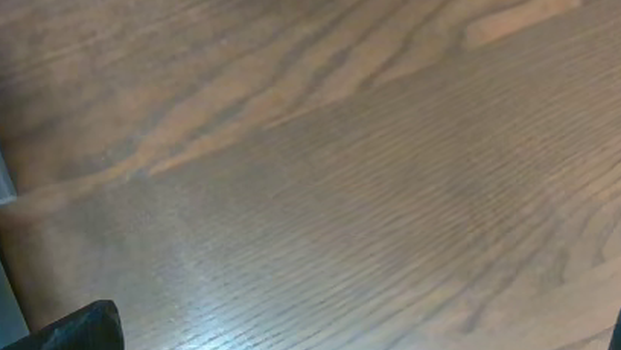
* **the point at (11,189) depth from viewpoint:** 30.3 centimetres
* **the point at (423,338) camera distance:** 32.9 centimetres
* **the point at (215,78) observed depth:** 31.7 centimetres
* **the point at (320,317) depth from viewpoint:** 32.3 centimetres
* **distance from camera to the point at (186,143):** 31.6 centimetres
